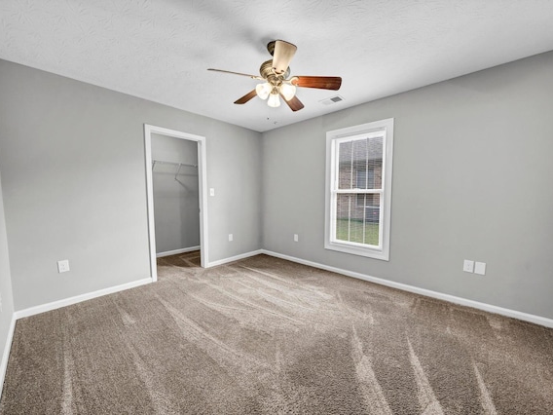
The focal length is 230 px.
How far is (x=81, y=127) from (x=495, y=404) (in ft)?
13.8

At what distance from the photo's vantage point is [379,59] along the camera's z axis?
2.10 m

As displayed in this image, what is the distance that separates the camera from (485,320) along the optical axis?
6.88ft

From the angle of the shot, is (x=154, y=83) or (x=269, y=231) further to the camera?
(x=269, y=231)

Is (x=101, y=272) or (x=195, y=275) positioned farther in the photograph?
(x=195, y=275)

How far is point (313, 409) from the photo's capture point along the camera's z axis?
129 cm

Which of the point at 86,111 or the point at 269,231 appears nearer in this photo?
the point at 86,111

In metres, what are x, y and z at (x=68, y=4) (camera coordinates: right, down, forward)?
(-1.36, -1.33, 1.55)

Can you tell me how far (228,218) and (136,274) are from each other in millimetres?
1572

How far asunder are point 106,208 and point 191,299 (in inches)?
58.6

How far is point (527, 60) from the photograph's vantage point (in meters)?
2.00

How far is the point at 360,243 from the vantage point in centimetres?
329

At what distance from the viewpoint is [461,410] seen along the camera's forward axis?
1247 millimetres

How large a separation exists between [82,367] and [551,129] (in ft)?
13.7

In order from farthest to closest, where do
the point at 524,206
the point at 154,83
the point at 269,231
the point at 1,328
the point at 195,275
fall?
1. the point at 269,231
2. the point at 195,275
3. the point at 154,83
4. the point at 524,206
5. the point at 1,328

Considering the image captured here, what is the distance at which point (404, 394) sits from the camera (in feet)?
4.48

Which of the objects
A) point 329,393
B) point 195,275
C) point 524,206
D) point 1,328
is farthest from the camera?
point 195,275

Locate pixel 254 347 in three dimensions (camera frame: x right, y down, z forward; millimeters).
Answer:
(-169, 1109, 1830)

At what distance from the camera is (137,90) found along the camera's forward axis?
2.82 metres

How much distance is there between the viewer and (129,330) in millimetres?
2088

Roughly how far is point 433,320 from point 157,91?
3911mm

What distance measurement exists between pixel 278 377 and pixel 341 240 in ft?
7.60

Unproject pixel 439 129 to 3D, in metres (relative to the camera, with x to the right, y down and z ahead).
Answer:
(1.81, -0.87, 2.49)
